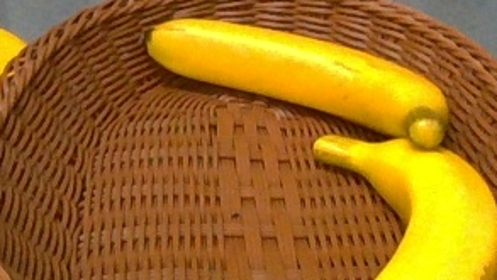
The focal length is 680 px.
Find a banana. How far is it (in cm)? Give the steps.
Position in the image: (323, 75)
Opposite edges: (290, 100), (308, 38)
Apparent span = √((308 - 290)² + (100 - 38)²) = 65 px
True span ≈ 3.6 cm
Depth = focal length × true span / apparent span = 680 × 3.6 / 65 = 37.7 cm
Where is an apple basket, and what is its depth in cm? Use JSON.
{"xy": [172, 250], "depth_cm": 30.3}
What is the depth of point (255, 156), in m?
0.36
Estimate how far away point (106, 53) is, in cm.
39.8
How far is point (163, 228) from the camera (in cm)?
31.5
